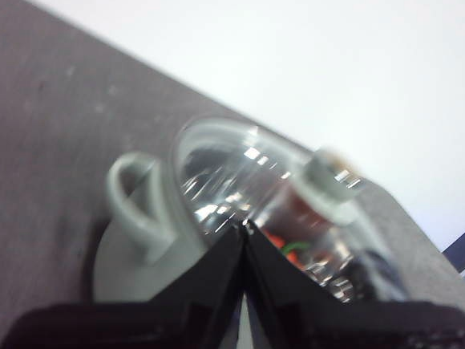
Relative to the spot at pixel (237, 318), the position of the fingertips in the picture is higher.
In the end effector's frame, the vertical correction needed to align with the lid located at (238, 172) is 0.07m down.
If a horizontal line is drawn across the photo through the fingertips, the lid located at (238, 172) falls above it.
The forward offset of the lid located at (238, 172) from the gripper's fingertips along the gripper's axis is 0.23m.
